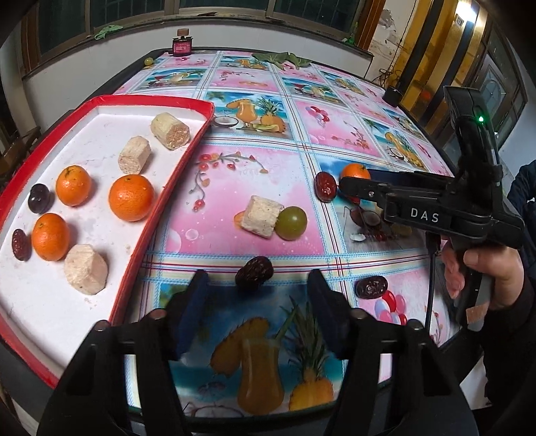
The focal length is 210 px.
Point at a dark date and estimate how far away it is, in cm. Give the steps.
Location: (254, 276)
Opposite edges: (237, 287), (270, 260)
Span in pixels = √((270 - 237)² + (287 - 260)²) = 43 px
Real span ≈ 2.7 cm
Distance from the camera = focal length · real span / span in pixels = 210 · 2.7 / 43 = 13.2 cm
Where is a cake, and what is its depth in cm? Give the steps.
Location: (262, 216)
Opposite edges: (253, 233), (268, 199)
Span in pixels = √((268 - 253)² + (233 - 199)²) = 37 px
Real span ≈ 2.7 cm
Distance from the camera = focal length · real span / span in pixels = 210 · 2.7 / 37 = 15.3 cm
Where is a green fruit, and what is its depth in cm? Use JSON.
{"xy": [291, 222], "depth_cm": 14.5}
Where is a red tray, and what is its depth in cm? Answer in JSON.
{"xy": [114, 246], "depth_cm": 12.7}
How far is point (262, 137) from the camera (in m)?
0.232
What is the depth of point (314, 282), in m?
0.104
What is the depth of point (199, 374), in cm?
9.7
